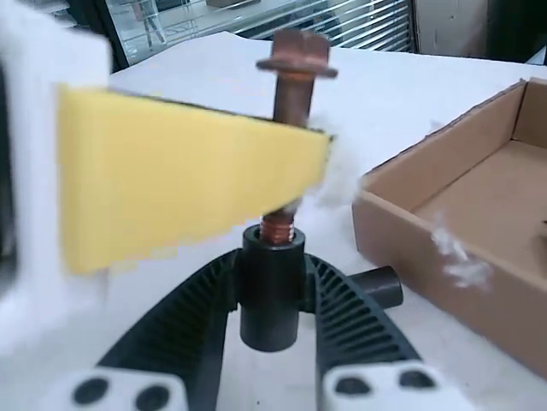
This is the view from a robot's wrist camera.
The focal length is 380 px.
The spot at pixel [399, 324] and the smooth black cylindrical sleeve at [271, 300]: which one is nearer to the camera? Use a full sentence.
Of the two, the spot at pixel [399, 324] and the smooth black cylindrical sleeve at [271, 300], the one nearest the camera is the smooth black cylindrical sleeve at [271, 300].

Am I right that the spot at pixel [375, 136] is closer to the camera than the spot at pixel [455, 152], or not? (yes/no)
no

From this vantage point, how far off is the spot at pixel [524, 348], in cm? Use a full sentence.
From the look of it, the spot at pixel [524, 348] is 14.1 centimetres from the camera.

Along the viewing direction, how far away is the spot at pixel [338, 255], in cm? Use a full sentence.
The estimated depth of the spot at pixel [338, 255] from the camera is 20.8 centimetres.

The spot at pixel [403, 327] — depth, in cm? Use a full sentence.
The estimated depth of the spot at pixel [403, 327] from the camera is 16.8 centimetres.

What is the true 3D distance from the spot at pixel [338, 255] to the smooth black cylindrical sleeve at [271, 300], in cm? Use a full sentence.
Taking depth into account, the spot at pixel [338, 255] and the smooth black cylindrical sleeve at [271, 300] are 10.2 centimetres apart.

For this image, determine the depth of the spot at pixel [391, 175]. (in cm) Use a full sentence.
The spot at pixel [391, 175] sits 19.9 centimetres from the camera.

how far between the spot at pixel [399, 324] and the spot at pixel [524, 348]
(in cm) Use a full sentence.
The direct distance between the spot at pixel [399, 324] and the spot at pixel [524, 348] works out to 4.6 centimetres.

